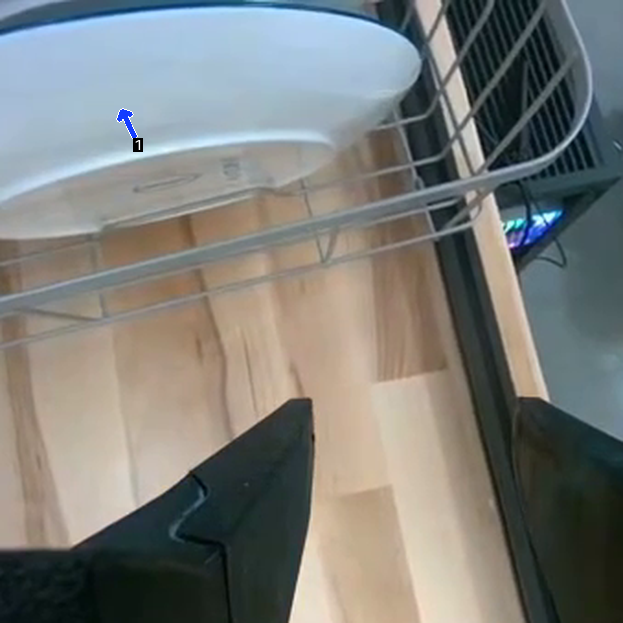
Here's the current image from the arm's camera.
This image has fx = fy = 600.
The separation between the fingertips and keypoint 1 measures 0.119m.
